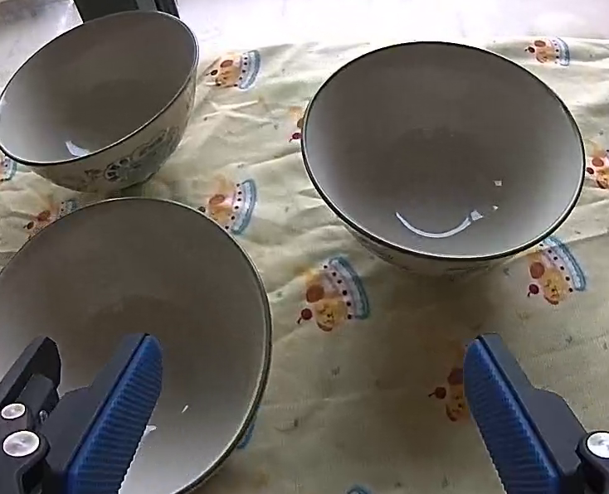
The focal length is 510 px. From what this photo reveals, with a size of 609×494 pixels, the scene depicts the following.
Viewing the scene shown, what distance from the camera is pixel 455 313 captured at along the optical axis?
24.3 centimetres

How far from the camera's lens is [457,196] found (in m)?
0.248

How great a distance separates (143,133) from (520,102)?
0.186 m

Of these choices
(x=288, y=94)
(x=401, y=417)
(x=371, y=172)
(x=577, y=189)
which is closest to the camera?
(x=577, y=189)

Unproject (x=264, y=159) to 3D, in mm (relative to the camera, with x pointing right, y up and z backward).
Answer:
(-24, 52, -303)

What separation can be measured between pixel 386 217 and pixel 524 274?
0.082 m

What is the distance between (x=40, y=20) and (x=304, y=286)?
83.60 inches

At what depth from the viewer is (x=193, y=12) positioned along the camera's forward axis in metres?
0.547

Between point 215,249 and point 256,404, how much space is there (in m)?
0.065

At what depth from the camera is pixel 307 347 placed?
0.796 ft

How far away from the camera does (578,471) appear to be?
69 millimetres

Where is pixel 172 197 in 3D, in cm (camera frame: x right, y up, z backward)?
(-7.8, 2.9, -29.5)

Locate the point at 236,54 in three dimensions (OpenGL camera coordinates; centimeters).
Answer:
(-5.0, 13.9, -35.0)

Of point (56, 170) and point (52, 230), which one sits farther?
point (56, 170)

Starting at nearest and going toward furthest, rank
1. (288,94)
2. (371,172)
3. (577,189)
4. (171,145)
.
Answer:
1. (577,189)
2. (371,172)
3. (171,145)
4. (288,94)

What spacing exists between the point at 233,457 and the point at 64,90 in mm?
240

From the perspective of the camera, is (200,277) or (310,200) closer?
(200,277)

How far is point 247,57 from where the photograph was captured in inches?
13.66

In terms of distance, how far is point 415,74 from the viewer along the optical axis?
9.74 inches

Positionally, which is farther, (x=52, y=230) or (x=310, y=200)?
(x=310, y=200)

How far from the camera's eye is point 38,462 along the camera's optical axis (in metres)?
0.071

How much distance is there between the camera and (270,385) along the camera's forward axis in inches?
9.25

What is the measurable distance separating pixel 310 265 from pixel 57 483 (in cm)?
20.1
